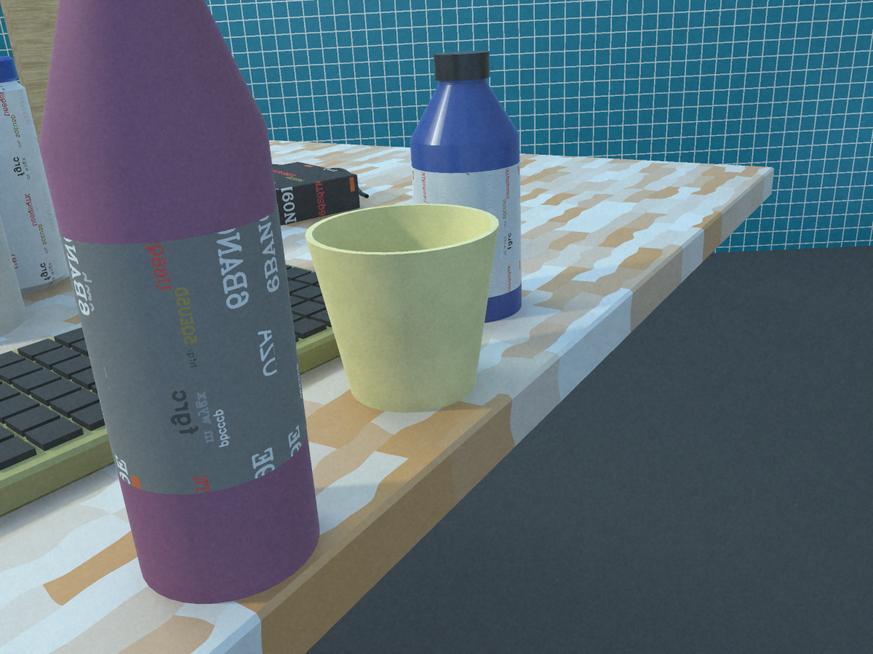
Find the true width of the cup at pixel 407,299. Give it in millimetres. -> roughly 70 millimeters
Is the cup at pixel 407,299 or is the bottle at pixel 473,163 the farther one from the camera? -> the bottle
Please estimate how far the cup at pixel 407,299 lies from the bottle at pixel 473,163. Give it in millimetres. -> roughly 121 millimeters
